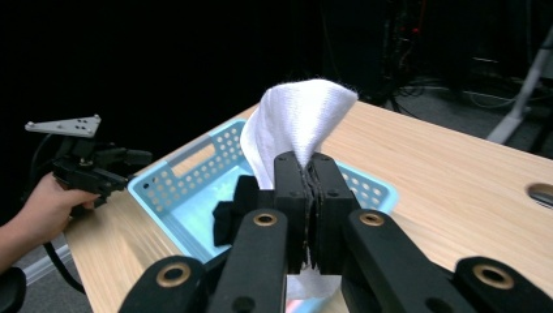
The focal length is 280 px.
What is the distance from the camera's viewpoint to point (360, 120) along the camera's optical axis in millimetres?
577

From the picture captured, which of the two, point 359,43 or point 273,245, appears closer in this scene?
point 273,245

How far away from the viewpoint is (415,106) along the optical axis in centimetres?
175.0

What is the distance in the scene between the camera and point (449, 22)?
1.51m

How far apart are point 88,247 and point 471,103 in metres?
1.98

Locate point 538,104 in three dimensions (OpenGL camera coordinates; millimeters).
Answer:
(1446, 283, -1555)

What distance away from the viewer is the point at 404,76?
1851 millimetres

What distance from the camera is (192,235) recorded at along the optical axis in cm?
40.7

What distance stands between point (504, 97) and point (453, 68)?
15.22 inches

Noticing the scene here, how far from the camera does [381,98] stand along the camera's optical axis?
177.0 cm

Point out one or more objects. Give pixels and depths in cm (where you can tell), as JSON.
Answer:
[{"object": "light blue basket", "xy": [191, 161]}, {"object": "white cloth", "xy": [295, 121], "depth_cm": 11.5}]

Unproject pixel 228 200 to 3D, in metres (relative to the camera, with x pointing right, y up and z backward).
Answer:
(-0.075, -0.070, -0.452)

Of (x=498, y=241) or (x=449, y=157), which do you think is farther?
(x=449, y=157)

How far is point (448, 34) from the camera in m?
1.55

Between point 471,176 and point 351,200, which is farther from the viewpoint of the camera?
point 471,176

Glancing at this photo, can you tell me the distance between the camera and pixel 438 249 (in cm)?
34.3

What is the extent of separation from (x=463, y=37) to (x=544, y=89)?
53.5 centimetres

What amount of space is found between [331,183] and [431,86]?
2.11 m
